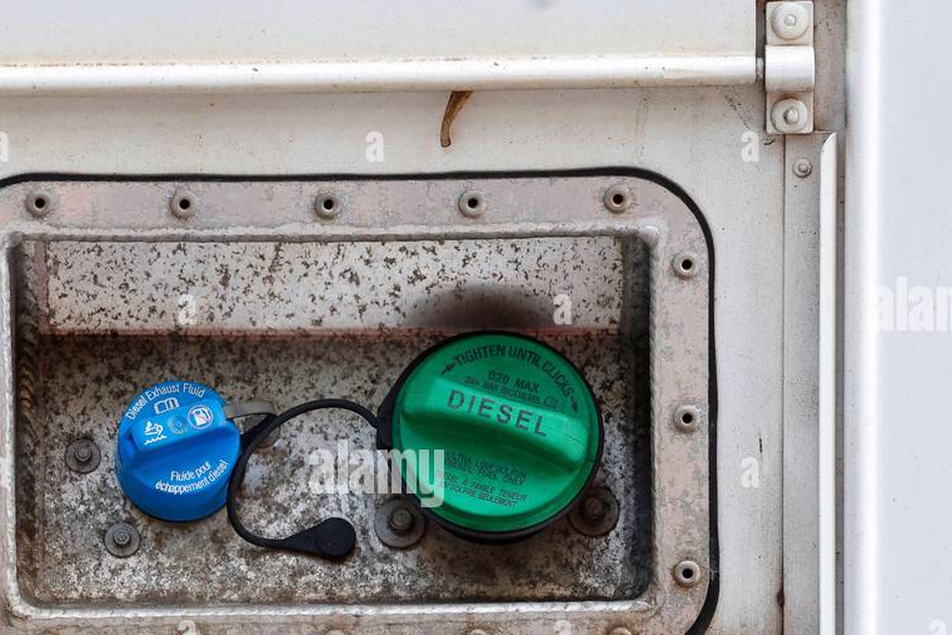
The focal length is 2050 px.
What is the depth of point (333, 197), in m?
0.819
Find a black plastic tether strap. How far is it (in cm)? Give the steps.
Position in the image: (309, 539)
Endpoints: (289, 408), (297, 551)
Size in pixels = √((297 - 289)² + (551 - 408)²) = 143 px
Physical size ≈ 5.9 cm
Distance = focal length · physical size / size in pixels = 2050 · 5.9 / 143 = 84.6 cm
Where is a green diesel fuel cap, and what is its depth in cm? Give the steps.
Position in the image: (494, 433)
Endpoints: (388, 393), (594, 471)
Size in pixels = √((594 - 388)² + (471 - 393)²) = 220 px
Physical size ≈ 9.0 cm
Distance = focal length · physical size / size in pixels = 2050 · 9.0 / 220 = 83.9 cm
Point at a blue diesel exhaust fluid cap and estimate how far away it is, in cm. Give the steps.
Position in the image: (177, 450)
Endpoints: (174, 522), (179, 383)
Size in pixels = √((179 - 174)² + (522 - 383)²) = 139 px
Physical size ≈ 5.7 cm
Distance = focal length · physical size / size in pixels = 2050 · 5.7 / 139 = 84.1 cm
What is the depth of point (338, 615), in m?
0.826
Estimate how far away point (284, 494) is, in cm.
85.1
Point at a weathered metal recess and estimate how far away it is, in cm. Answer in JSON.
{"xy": [294, 343], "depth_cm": 85.3}
